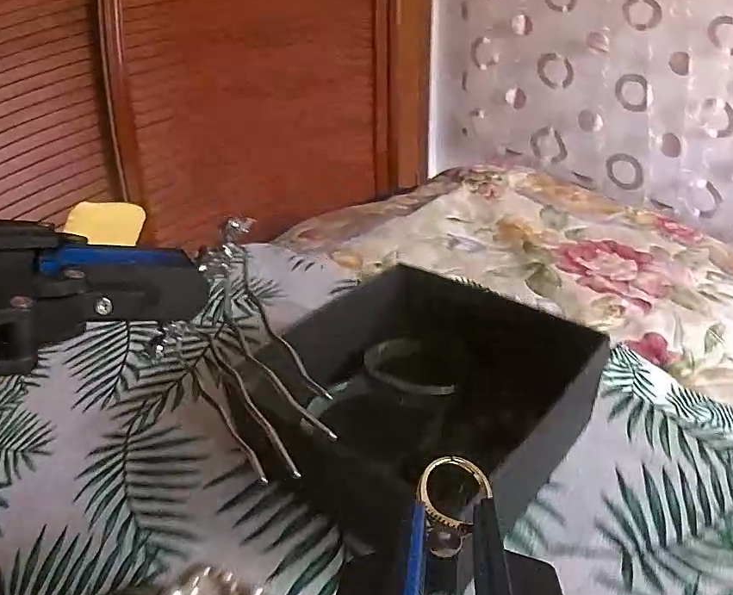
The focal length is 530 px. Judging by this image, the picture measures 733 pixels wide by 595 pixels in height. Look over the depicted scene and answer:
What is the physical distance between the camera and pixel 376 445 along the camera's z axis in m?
0.245

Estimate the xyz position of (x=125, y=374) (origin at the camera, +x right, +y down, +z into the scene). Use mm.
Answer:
(-164, 45, 330)

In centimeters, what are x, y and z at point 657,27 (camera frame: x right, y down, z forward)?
(96.7, -101.5, 151.3)

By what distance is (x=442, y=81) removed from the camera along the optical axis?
2.211m

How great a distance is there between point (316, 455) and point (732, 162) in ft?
6.335

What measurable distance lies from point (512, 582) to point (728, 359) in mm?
850

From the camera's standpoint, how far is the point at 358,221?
1118 mm

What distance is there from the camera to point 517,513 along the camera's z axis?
196mm

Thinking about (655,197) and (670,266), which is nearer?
(670,266)

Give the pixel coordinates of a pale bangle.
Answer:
[405,364]

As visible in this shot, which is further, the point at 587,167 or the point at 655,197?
the point at 587,167

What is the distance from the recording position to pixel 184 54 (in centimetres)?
88.6

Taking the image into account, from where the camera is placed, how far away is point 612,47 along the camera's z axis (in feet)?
5.449

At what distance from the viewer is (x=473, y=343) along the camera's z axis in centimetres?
27.4

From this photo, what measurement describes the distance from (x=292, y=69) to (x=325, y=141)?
207 mm

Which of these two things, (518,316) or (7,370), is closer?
(7,370)

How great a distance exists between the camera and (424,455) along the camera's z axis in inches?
9.29

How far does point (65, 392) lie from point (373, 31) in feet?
3.841

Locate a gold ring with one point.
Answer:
(452, 485)
